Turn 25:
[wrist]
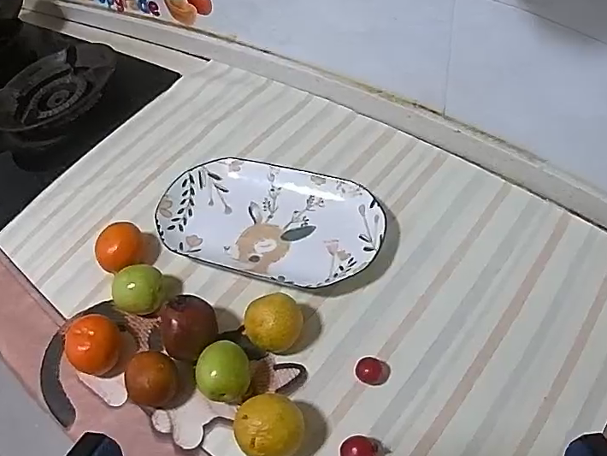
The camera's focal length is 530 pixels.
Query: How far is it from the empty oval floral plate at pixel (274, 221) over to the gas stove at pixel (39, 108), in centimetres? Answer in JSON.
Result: {"estimate_cm": 53}
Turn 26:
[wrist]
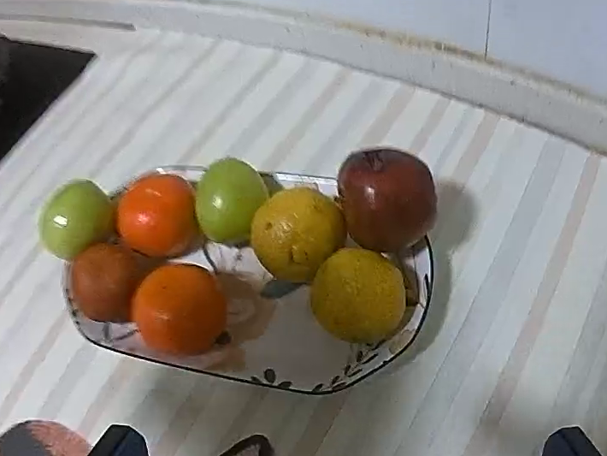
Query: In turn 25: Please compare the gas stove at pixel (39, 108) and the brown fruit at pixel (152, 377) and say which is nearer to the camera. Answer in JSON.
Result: {"estimate": "brown fruit"}
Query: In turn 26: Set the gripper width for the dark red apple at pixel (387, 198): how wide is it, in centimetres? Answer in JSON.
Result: {"estimate_cm": 6}
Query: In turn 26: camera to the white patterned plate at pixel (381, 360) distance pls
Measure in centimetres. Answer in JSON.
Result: {"estimate_cm": 32}
